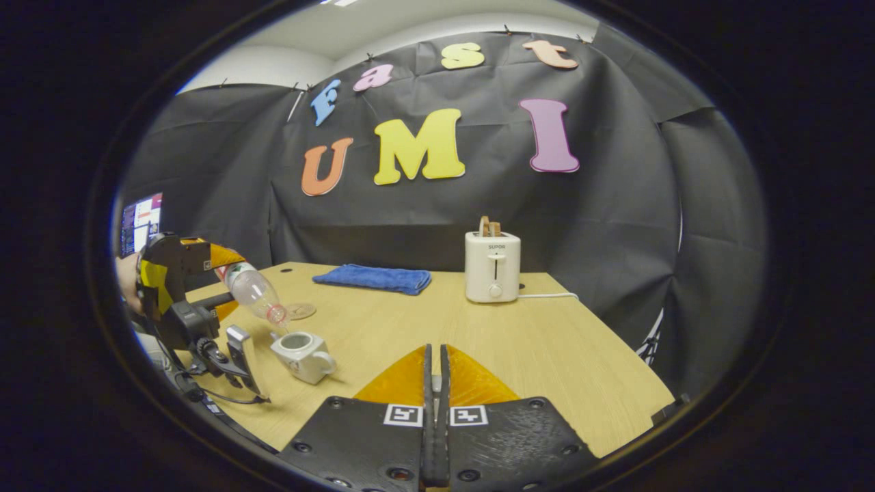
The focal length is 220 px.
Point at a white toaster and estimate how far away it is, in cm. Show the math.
Location: (490, 251)
Endpoints: (465, 267), (519, 267)
Span in the image = 519 - 465 = 54 px
Actual span ≈ 11.5 cm
Distance = focal length · actual span / span in the image = 220 · 11.5 / 54 = 46.9 cm
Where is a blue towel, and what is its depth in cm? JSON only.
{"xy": [390, 279], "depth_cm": 59.3}
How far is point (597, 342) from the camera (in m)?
0.25
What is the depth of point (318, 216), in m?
0.81
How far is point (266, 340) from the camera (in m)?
0.26
